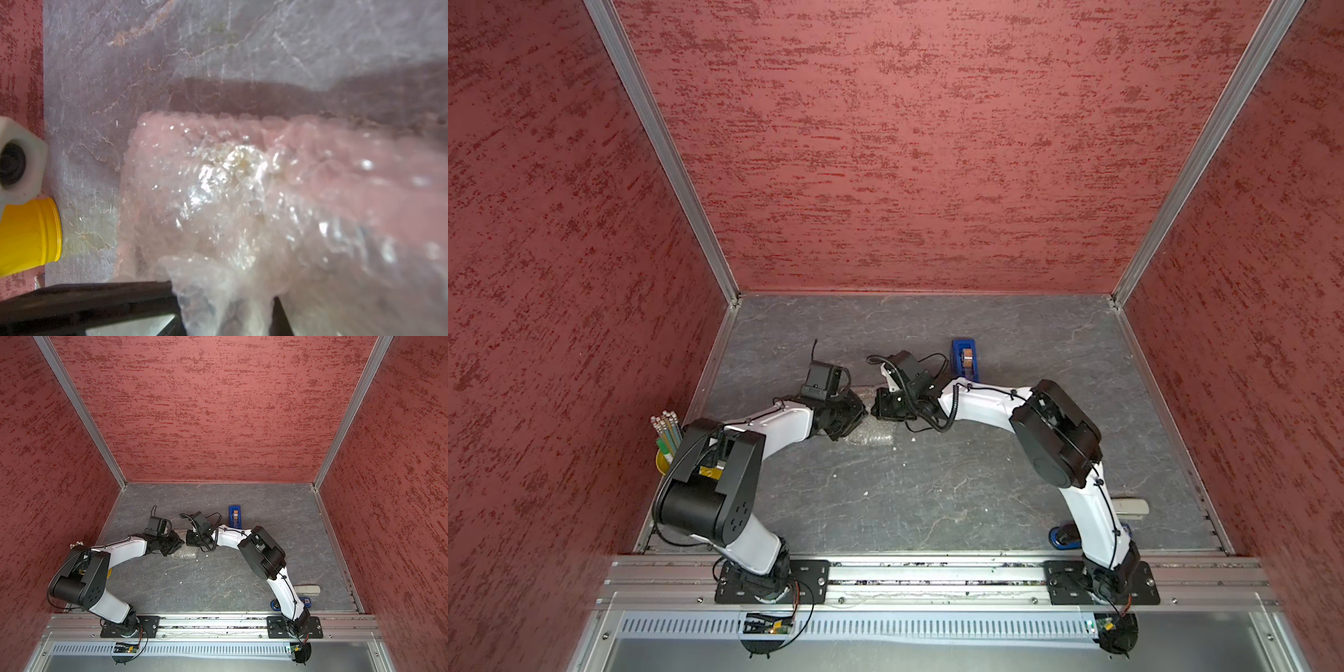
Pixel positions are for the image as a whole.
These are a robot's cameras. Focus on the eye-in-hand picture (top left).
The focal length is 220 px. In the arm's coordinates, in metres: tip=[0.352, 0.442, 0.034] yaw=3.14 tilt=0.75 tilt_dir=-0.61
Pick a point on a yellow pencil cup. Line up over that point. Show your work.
Yellow pencil cup: pixel (27, 235)
Where the gripper would land: (276, 285)
Offset right in the picture ≈ -0.350 m
Offset up in the picture ≈ -0.033 m (measured in the arm's xy plane; from this camera angle, the point appears above the landing spot)
Picture right, in the arm's axes = (cos(yaw), sin(yaw)) = (cos(3.14), sin(3.14)) = (-1.000, 0.002)
Picture up, in the arm's axes = (-sin(yaw), cos(yaw)) = (-0.002, -1.000)
Move = offset right × picture right + offset up × picture up = -0.350 × (-1.000, 0.002) + (-0.033) × (-0.002, -1.000) = (0.350, 0.032) m
Goal = tip + move = (0.352, 0.442) + (0.350, 0.032) = (0.702, 0.474) m
Distance to move = √(0.350² + 0.032²) = 0.351 m
Lined up already (within 0.02 m)? 0.351 ≥ 0.02, so no
